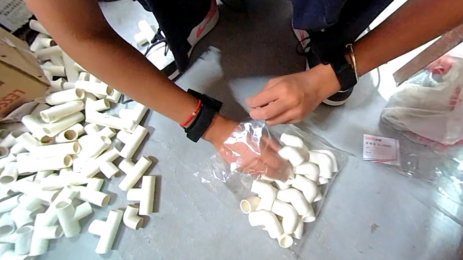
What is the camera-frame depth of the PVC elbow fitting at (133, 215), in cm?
38.7
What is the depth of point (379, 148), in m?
0.41
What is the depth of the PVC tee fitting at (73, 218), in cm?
37.6
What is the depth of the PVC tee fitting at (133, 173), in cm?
41.0
